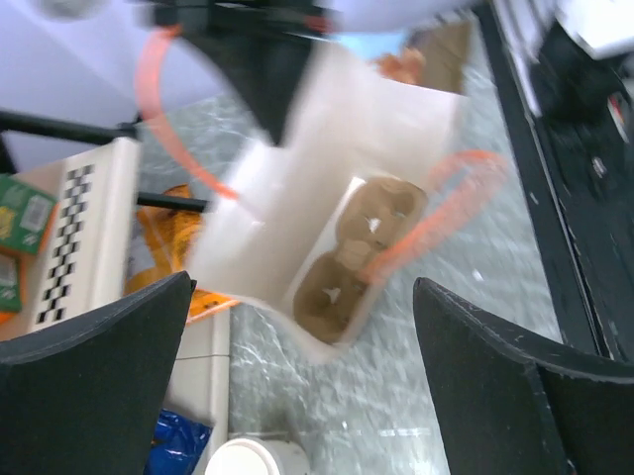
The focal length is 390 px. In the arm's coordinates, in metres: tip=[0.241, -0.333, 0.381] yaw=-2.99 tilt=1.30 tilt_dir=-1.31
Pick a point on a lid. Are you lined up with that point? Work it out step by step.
Lid: pixel (241, 455)
Where the gripper would land if lowered vertically: (426, 366)
Error right in the image ≈ -0.174 m
Error up in the image ≈ -0.091 m
Image right, in the arm's axes = (cos(yaw), sin(yaw)) = (cos(-2.99), sin(-2.99)) = (-0.989, -0.151)
Image up, in the arm's axes = (-sin(yaw), cos(yaw)) = (0.151, -0.989)
Move = error right × image right + error up × image up = -0.174 × (-0.989, -0.151) + (-0.091) × (0.151, -0.989) = (0.158, 0.116) m
New position = tip + move = (0.241, -0.333) + (0.158, 0.116) = (0.399, -0.217) m
Distance to move = √(0.158² + 0.116²) = 0.196 m
Lined up (within 0.02 m)? 0.196 ≥ 0.02, so no
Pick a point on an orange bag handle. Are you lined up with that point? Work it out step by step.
Orange bag handle: pixel (480, 183)
Where the gripper would land if lowered vertically: (426, 366)
Error right in the image ≈ 0.094 m
Error up in the image ≈ 0.228 m
Image right, in the arm's axes = (cos(yaw), sin(yaw)) = (cos(-2.99), sin(-2.99)) = (-0.989, -0.151)
Image up, in the arm's axes = (-sin(yaw), cos(yaw)) = (0.151, -0.989)
Move = error right × image right + error up × image up = 0.094 × (-0.989, -0.151) + 0.228 × (0.151, -0.989) = (-0.059, -0.240) m
New position = tip + move = (0.241, -0.333) + (-0.059, -0.240) = (0.182, -0.573) m
Distance to move = √((-0.059)² + (-0.240)²) = 0.247 m
Lined up (within 0.02 m)? 0.247 ≥ 0.02, so no
